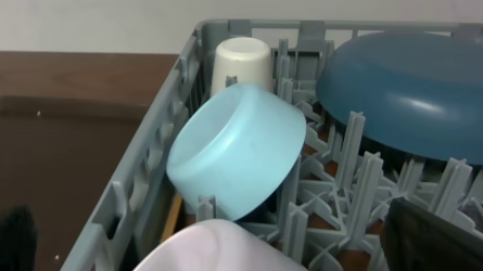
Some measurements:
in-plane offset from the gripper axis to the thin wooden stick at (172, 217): 1.0 in to the left; 5.2 in down
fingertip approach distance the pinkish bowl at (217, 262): 1.7 in
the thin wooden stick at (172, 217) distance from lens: 11.3 in
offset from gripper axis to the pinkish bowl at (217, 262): 0.3 in to the right; 2.4 in down
